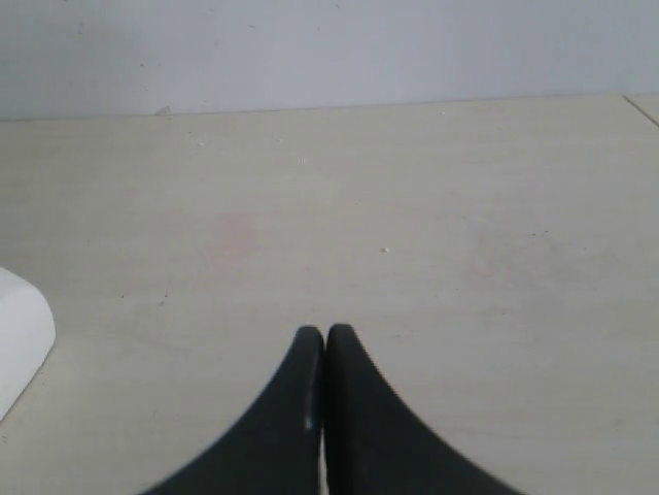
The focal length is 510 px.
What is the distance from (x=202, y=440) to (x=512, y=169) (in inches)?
14.94

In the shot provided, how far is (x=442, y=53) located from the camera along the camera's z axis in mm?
618

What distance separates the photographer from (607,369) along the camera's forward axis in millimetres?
308

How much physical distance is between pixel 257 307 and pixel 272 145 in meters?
0.26

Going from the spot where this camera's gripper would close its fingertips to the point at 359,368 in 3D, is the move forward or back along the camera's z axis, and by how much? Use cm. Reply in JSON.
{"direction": "back", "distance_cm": 2.6}

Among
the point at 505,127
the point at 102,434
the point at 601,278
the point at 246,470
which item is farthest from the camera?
the point at 505,127

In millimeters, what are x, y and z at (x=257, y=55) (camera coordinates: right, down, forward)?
(-86, -207, 623)

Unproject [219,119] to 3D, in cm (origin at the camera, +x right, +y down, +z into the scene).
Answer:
(-13.9, -13.5, 65.3)

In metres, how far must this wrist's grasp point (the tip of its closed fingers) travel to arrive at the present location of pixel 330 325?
0.23

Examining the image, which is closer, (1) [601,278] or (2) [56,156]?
(1) [601,278]

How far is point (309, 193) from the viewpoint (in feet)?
1.62

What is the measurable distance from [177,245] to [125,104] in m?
0.32

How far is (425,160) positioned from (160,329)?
0.32 metres

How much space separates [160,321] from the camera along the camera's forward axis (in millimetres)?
362

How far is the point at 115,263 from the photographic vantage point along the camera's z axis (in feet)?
1.38

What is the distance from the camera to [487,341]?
33.0 cm

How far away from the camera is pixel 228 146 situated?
58.8 centimetres

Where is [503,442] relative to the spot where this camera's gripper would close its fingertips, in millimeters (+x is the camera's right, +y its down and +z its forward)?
(94, 84, 153)

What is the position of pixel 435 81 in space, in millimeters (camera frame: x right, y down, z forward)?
(134, -179, 640)

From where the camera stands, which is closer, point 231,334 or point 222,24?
point 231,334

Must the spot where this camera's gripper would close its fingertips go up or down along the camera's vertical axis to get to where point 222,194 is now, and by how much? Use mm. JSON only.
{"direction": "up", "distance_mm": 62}

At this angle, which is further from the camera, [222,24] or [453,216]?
[222,24]

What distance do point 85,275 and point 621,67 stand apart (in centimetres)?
63.6

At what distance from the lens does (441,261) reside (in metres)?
0.40

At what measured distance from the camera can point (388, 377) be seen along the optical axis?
312mm

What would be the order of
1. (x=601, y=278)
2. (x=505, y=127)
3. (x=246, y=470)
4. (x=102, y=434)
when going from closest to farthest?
(x=246, y=470) < (x=102, y=434) < (x=601, y=278) < (x=505, y=127)

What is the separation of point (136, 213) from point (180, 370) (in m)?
0.20
